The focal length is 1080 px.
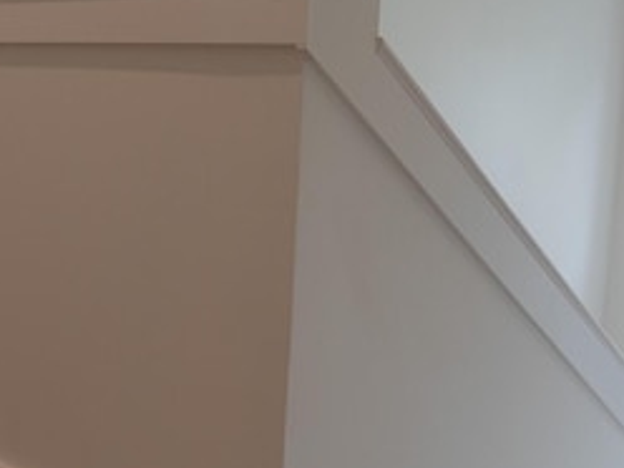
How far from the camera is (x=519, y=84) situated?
4.12 meters

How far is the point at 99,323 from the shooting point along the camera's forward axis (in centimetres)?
178

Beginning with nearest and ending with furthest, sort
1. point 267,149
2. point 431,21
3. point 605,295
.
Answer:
point 267,149 → point 431,21 → point 605,295

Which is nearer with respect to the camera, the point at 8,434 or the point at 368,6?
the point at 368,6

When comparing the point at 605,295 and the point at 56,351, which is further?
the point at 605,295

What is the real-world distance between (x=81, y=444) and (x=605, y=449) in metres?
1.10

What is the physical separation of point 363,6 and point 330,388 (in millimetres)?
554

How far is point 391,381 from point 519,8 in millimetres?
2602

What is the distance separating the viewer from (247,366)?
157 cm

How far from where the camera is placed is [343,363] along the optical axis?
63.8 inches

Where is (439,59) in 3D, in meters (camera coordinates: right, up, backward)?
(0.41, 0.58, -3.68)

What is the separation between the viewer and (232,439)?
1.60 meters

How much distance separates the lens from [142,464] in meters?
1.74

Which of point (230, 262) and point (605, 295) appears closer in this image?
point (230, 262)

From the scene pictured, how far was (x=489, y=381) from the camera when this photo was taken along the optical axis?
1958 mm

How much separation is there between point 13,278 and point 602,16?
10.9ft

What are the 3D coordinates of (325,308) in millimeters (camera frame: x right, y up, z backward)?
(18, -107, -1574)

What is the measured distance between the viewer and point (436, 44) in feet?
12.0

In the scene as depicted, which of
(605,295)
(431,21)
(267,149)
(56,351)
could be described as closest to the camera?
(267,149)

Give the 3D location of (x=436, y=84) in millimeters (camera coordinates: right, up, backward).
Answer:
(406, 499, -3681)

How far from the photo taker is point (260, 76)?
151cm

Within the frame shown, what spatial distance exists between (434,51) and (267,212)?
7.39 ft

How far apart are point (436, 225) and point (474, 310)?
0.20m
